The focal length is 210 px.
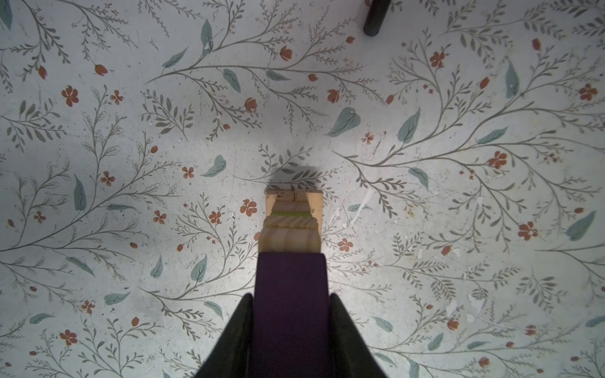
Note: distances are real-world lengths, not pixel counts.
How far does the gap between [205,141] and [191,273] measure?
0.13 m

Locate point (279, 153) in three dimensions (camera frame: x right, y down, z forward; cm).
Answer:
(-1.3, -2.8, 20.6)

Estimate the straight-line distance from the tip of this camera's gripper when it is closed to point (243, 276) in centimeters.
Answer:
14.7

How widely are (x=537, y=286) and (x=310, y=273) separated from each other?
28.6cm

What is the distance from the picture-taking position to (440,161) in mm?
203

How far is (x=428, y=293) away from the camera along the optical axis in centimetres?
22.2

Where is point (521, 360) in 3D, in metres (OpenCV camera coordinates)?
(0.250, 0.179, 0.230)

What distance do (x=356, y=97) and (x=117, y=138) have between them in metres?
0.23

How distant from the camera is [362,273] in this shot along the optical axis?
0.22 meters

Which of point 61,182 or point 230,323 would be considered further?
point 61,182

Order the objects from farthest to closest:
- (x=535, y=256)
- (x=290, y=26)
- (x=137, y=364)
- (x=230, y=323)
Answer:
1. (x=137, y=364)
2. (x=535, y=256)
3. (x=290, y=26)
4. (x=230, y=323)

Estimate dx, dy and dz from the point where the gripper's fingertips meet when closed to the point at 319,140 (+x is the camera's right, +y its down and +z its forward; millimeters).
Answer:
(27, -89, 109)

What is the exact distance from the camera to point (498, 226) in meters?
0.21

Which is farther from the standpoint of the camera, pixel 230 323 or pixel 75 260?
pixel 75 260

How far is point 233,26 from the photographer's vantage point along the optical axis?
0.19 meters

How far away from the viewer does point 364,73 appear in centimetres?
19.4

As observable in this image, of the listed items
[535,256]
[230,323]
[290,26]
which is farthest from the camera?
[535,256]

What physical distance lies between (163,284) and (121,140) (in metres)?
0.15

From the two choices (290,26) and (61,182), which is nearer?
(290,26)

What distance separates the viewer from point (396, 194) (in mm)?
208

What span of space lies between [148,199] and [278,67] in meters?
0.18

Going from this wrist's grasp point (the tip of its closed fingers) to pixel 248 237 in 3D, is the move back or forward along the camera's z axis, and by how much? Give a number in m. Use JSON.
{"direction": "forward", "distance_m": 0.125}

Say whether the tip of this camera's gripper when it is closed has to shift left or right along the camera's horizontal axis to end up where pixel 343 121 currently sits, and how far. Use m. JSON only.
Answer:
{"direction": "right", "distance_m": 0.049}

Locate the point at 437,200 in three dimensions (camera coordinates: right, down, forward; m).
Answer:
(0.143, 0.015, 0.208)

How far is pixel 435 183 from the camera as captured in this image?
0.21m

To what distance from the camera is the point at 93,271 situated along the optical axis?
230 millimetres

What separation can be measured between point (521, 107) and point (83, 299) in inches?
18.96
